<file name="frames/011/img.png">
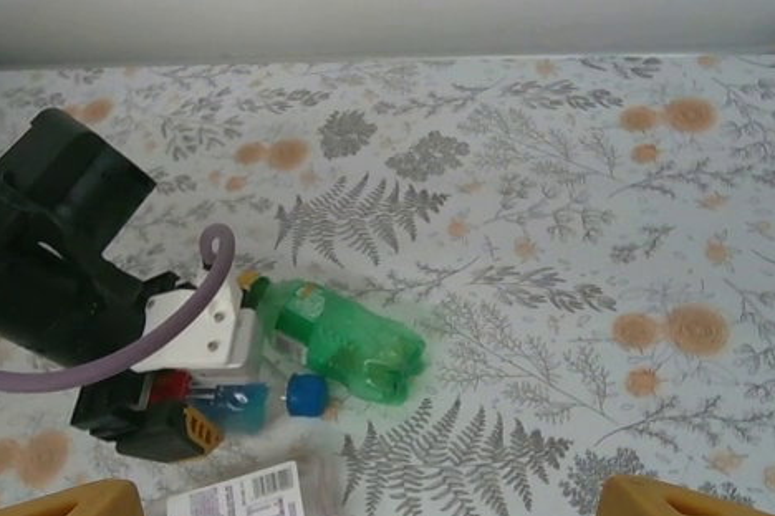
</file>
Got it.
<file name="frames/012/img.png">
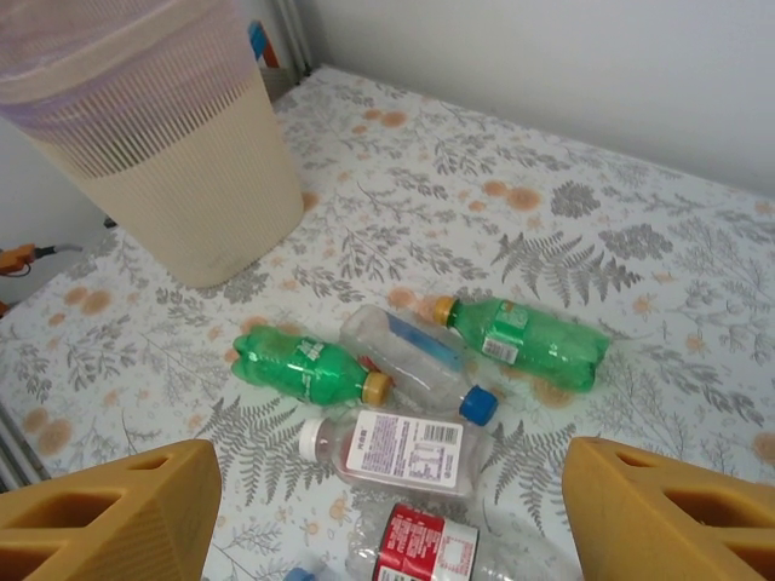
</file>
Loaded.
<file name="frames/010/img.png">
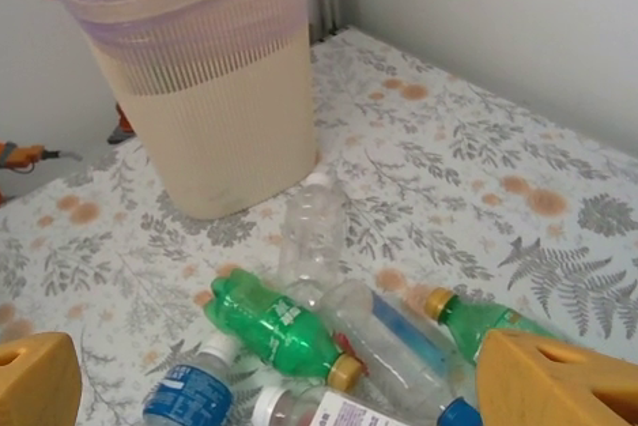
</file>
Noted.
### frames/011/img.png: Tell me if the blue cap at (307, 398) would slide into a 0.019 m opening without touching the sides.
no

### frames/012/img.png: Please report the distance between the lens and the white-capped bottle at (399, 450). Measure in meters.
0.400

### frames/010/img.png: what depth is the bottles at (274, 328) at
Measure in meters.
0.470

